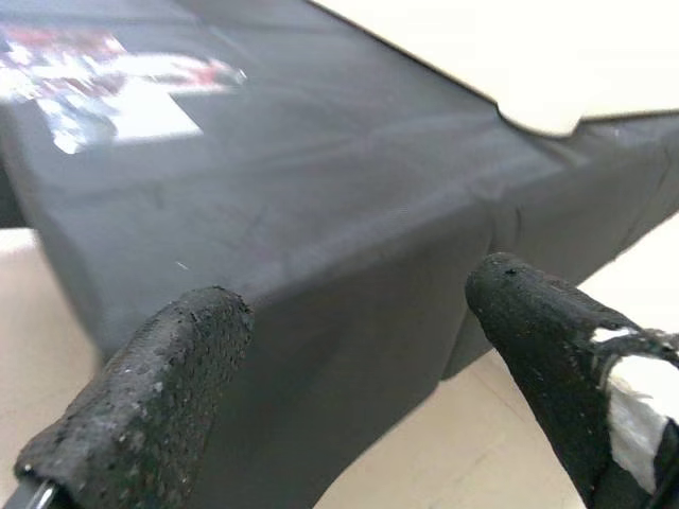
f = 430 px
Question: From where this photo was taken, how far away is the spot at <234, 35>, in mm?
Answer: It's roughly 319 mm from the lens.

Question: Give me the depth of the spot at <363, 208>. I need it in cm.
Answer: Maybe 17.2 cm.

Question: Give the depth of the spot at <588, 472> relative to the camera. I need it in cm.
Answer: About 6.4 cm.

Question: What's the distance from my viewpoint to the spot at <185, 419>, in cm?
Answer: Roughly 6.6 cm.

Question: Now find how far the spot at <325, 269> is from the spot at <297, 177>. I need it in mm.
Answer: Looks like 55 mm.

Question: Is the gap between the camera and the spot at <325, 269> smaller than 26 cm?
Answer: yes

